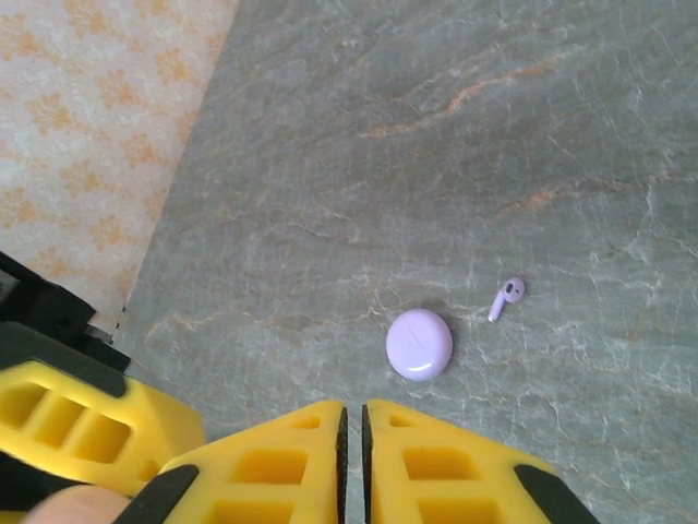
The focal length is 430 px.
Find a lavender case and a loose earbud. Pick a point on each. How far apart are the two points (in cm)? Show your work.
Lavender case: pixel (419, 343), depth ≈ 29.1 cm
Loose earbud: pixel (506, 297), depth ≈ 26.9 cm
Offset in the image plane ≈ 6.2 cm
Depth offset = 29.1 − 26.9 = 2.2 cm
Straight-line distance = √(offset in the image plane² + depth offset²) = √(6.2² + 2.2²) = 6.6 cm
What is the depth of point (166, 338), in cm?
55.1
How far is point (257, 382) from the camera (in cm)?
41.9
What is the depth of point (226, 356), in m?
0.46
